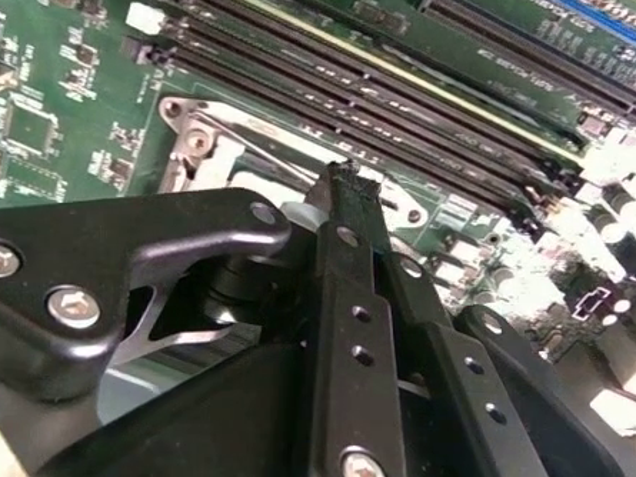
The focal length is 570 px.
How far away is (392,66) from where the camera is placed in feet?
0.49

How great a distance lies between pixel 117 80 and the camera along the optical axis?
0.19 meters

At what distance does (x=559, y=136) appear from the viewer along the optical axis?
7.18 inches

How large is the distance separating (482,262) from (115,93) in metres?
0.15

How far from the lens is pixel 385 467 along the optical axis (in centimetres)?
6.6

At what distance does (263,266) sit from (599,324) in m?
0.18

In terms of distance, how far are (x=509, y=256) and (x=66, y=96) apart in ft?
0.56

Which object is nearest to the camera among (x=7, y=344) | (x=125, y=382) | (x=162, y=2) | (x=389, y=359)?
(x=7, y=344)

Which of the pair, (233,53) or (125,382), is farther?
(125,382)

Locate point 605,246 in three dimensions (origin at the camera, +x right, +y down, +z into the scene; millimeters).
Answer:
(108, 3, 216)

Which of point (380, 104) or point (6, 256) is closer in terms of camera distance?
point (6, 256)

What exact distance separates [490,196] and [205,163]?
0.10m

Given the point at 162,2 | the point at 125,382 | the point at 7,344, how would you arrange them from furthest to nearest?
1. the point at 125,382
2. the point at 162,2
3. the point at 7,344

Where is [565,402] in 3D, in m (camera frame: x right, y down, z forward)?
(0.045, 0.030, 0.104)

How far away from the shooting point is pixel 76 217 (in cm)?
8.5

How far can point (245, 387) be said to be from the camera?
0.08 metres

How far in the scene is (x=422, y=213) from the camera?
20.9cm

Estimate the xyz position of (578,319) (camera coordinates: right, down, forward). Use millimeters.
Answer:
(98, 30, 215)

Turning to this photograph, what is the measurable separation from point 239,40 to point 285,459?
0.14 metres

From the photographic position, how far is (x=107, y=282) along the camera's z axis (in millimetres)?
77

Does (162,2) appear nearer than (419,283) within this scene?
No

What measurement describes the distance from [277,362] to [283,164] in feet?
0.40

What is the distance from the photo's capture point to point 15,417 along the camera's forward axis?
0.07 meters
